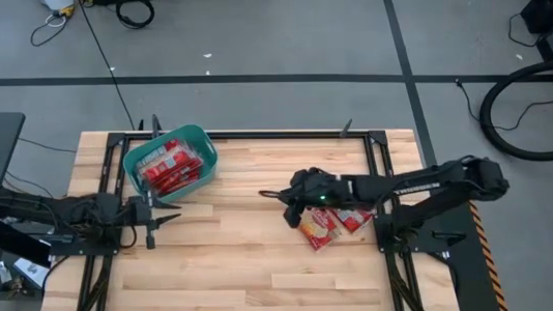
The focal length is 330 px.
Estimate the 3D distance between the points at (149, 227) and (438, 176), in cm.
67.5
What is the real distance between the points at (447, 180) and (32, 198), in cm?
93.8
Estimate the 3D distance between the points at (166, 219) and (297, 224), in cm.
34.1
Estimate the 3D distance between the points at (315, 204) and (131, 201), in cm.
45.6
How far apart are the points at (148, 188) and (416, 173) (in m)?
0.633
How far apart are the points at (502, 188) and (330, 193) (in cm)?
34.0
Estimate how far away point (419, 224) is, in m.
0.886
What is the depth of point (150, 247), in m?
0.824
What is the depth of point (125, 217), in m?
0.821
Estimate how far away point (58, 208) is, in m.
0.797
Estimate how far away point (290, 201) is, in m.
0.875
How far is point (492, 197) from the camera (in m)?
0.683
